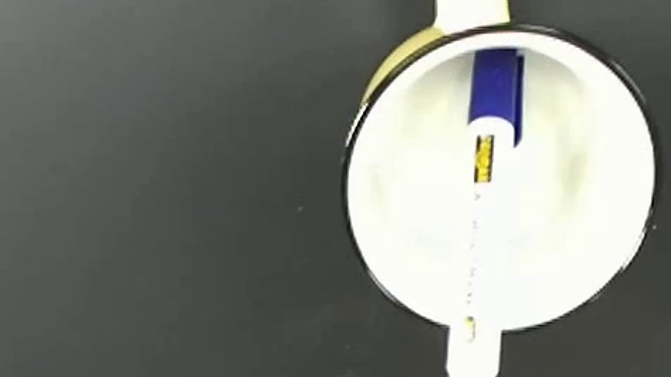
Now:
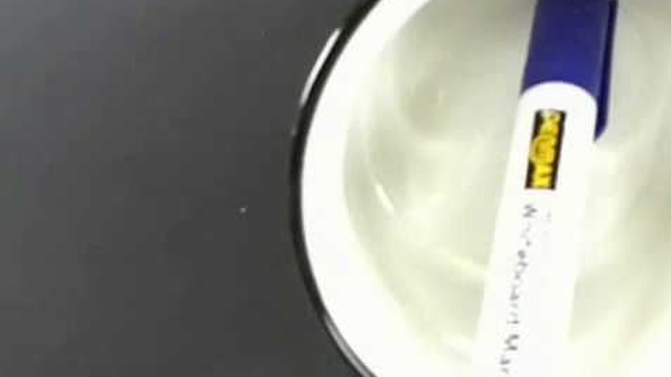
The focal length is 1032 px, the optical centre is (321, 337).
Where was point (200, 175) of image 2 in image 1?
[269, 190]
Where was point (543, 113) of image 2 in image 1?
[481, 137]
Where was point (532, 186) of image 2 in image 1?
[478, 182]
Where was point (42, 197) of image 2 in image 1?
[167, 214]
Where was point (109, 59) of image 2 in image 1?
[205, 122]
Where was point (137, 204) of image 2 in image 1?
[229, 213]
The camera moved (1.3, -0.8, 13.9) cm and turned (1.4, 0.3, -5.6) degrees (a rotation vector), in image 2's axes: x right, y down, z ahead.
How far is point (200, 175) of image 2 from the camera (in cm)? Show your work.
Same point in image 1: (269, 190)
Lens distortion: small
Corrected for the turn = (269, 190) rotated by (-1.4, -0.3, 5.6) degrees = (277, 211)
Disparity in x = 277 - 200 = 77 px
Pixels from centre = 277 - 321 = -44 px
Depth = (focal length * move right - pixels from centre * move ahead) / disparity = (1032 * 1.3 - (-44) * 13.9) / 77 = (1341.6 - (-611.6)) / 77 = 1953.2 / 77 = 25.4 cm
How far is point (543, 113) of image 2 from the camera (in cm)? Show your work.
Same point in image 1: (481, 137)
Lens distortion: small
Corrected for the turn = (481, 137) rotated by (-1.4, -0.3, 5.6) degrees = (492, 179)
Disparity in y = 179 - 113 = 66 px
Pixels from centre = 179 - 337 = -158 px
Depth = (focal length * move down - pixels from centre * move ahead) / disparity = (1032 * (-0.8) - (-158) * 13.9) / 66 = (-825.6 - (-2196.2)) / 66 = 1370.6 / 66 = 20.8 cm
